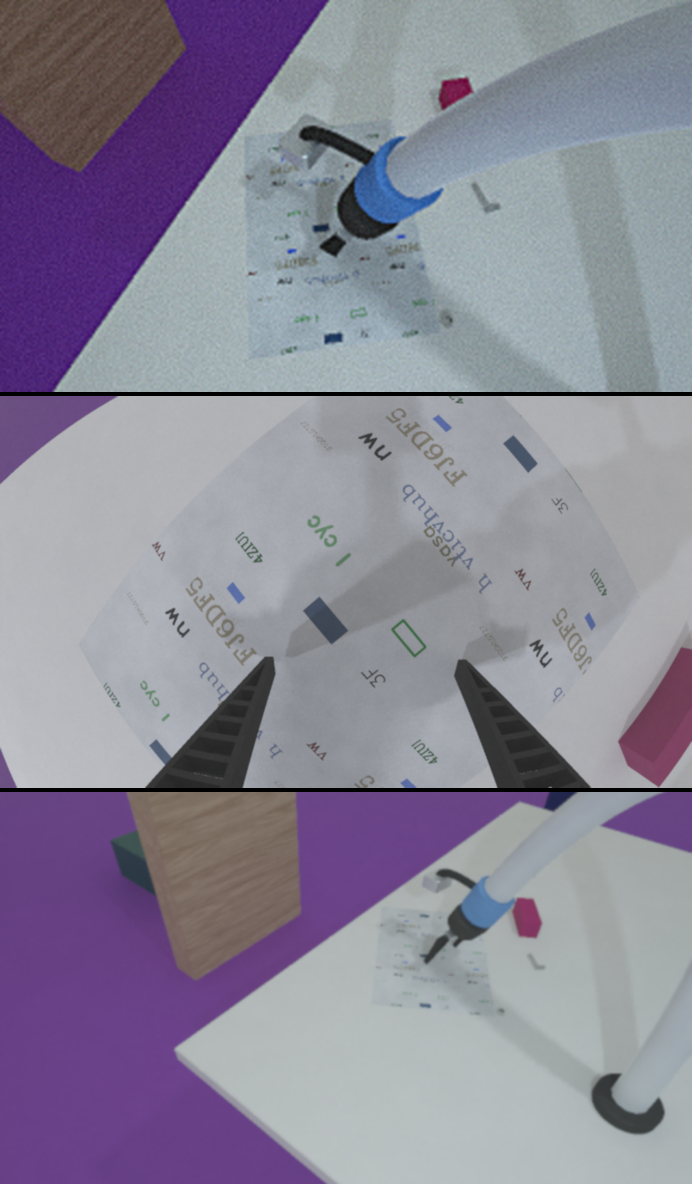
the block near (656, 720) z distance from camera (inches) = 4.4
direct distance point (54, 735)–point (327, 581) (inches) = 10.6
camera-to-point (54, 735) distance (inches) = 5.9
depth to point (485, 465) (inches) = 5.2
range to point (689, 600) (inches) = 4.9
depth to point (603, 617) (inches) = 5.1
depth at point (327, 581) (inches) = 5.4
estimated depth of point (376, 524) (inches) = 5.3
